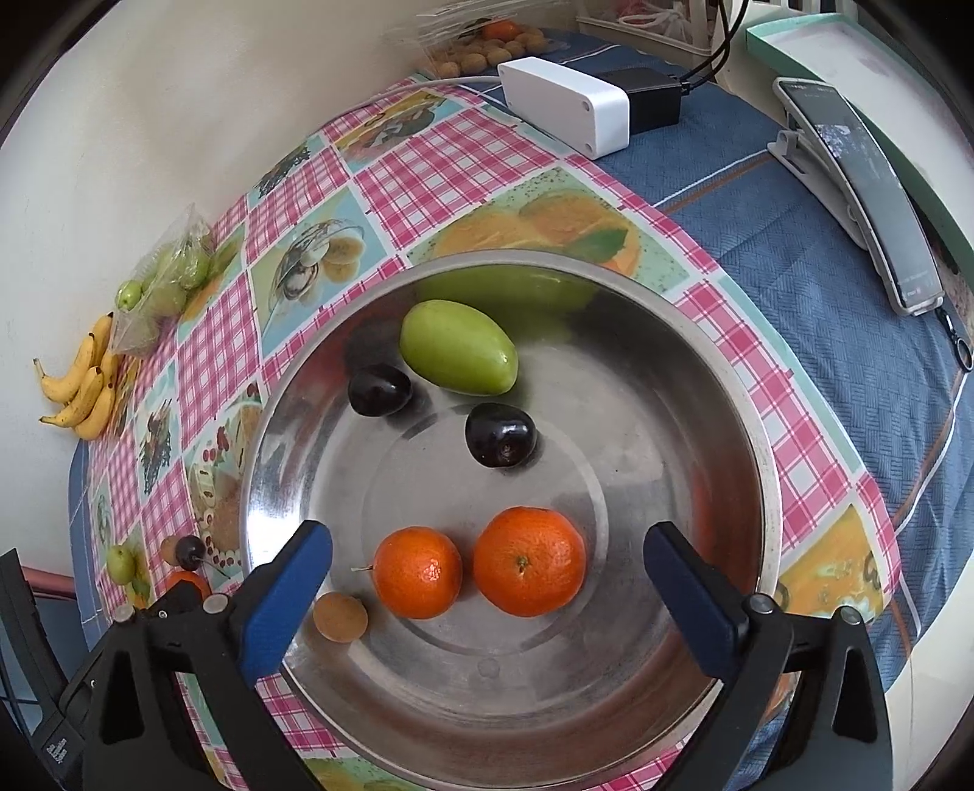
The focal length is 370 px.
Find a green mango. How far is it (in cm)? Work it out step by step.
Position in the image: (457, 347)
Edges: (445, 389), (475, 308)
Apparent size = sqrt((475 - 445)^2 + (389 - 308)^2) = 86 px
Physical size: about 3.5 cm
Distance = focal length * physical size / apparent size = 370 * 3.5 / 86 = 15.1 cm
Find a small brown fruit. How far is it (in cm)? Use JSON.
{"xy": [340, 617], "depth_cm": 14.3}
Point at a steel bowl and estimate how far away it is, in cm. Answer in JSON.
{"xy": [719, 389], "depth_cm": 10.8}
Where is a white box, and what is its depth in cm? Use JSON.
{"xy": [562, 106], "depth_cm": 16.8}
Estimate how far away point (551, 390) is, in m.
0.157
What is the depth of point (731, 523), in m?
0.107
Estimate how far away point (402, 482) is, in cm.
16.9
